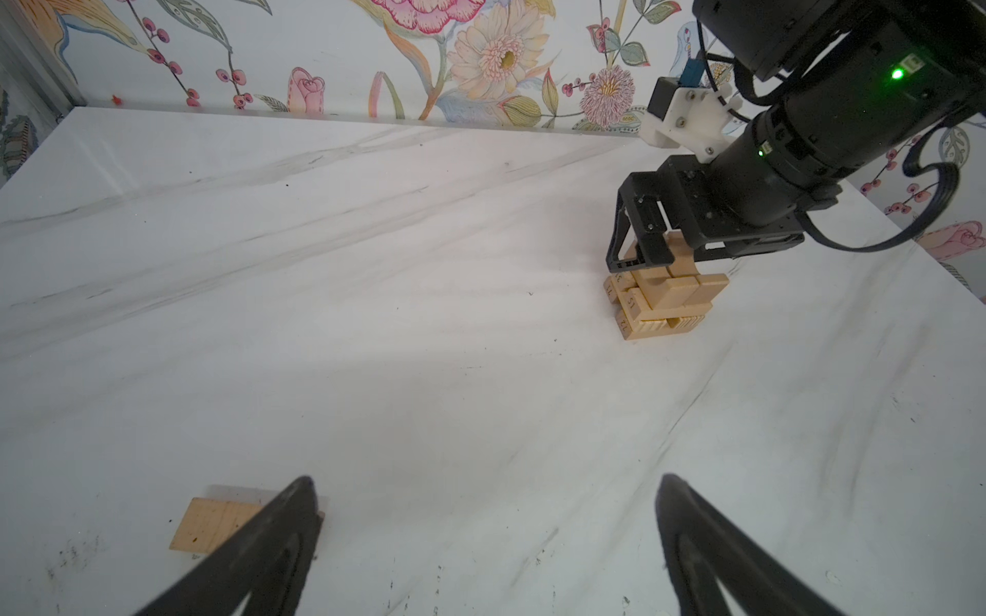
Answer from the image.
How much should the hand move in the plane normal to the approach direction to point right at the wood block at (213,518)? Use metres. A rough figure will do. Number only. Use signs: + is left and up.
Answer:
(0.16, -0.11)
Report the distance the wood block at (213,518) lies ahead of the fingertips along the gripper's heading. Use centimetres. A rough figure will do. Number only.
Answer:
7
